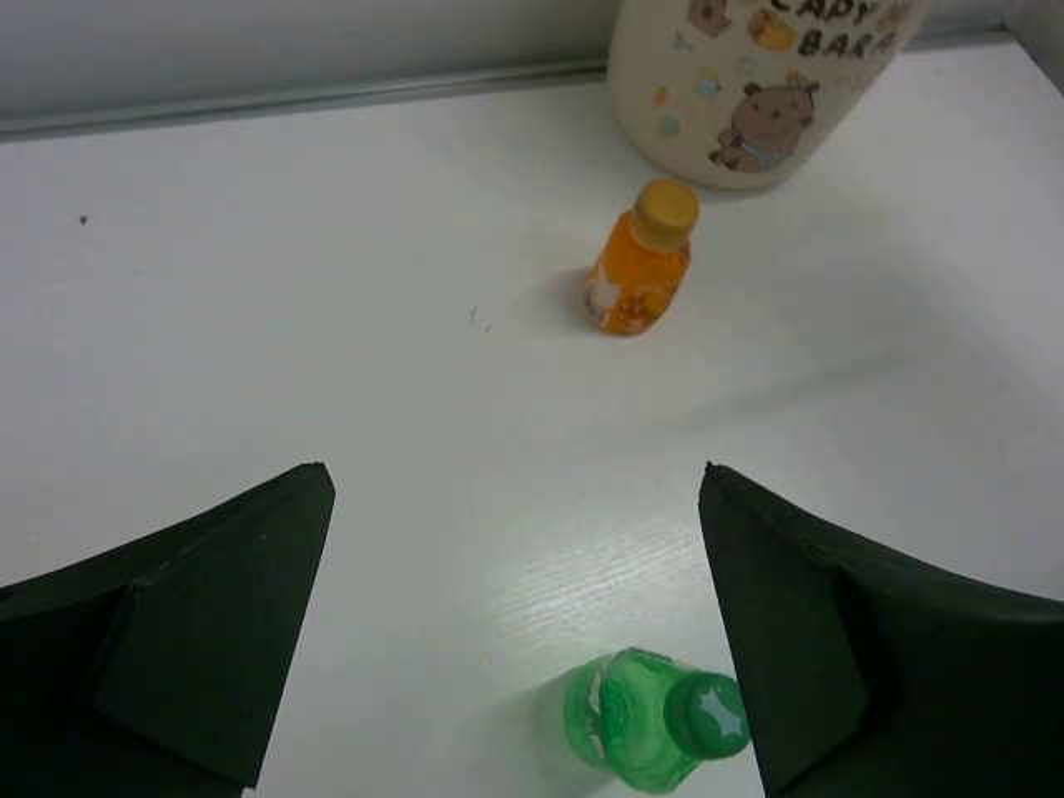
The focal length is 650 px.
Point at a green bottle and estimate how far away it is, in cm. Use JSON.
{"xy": [649, 715], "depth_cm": 26.8}
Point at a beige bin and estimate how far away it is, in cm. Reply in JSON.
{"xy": [729, 90], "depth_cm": 48.5}
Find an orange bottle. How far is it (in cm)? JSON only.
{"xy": [640, 266], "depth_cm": 42.9}
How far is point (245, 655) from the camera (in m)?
0.108
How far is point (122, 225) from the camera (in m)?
0.459
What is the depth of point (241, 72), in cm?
54.8
